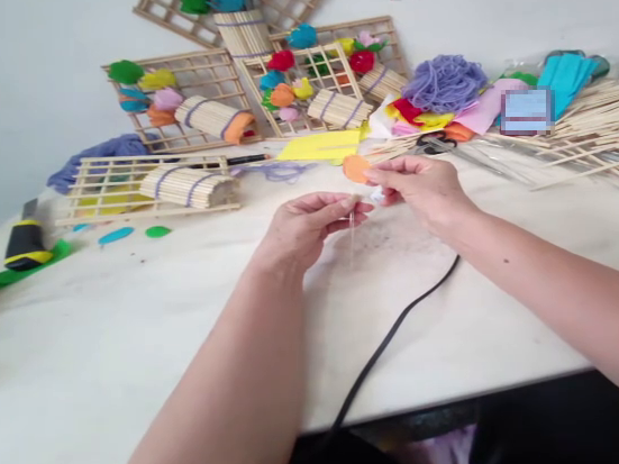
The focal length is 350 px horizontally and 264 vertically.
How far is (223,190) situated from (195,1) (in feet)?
1.276

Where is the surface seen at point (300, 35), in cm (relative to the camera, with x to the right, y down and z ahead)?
(-2.0, -43.2, 54.9)

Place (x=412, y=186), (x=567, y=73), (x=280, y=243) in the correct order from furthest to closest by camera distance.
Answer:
(x=567, y=73)
(x=280, y=243)
(x=412, y=186)

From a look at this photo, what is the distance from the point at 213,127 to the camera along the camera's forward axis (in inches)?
26.25

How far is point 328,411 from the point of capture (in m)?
0.282

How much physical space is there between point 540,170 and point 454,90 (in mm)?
228

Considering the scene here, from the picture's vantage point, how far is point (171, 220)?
522 mm

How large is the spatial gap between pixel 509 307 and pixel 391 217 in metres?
0.187

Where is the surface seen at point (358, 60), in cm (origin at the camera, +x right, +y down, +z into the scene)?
(7.9, -40.0, 56.6)

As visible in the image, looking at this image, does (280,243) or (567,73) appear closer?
(280,243)

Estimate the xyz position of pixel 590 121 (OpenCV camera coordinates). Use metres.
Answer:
(0.393, -0.204, 0.396)

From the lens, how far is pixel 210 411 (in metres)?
0.260

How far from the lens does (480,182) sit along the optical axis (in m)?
0.419

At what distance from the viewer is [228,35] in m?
0.589

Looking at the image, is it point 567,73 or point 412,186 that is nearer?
point 412,186

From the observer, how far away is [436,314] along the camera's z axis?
0.308 metres

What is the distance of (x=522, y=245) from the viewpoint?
9.24 inches

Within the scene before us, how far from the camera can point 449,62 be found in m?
0.505

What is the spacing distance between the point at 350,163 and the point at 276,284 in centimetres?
15.5

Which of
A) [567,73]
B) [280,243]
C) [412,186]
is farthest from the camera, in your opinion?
[567,73]

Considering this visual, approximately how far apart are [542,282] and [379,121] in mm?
435

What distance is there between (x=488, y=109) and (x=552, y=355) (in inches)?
19.05
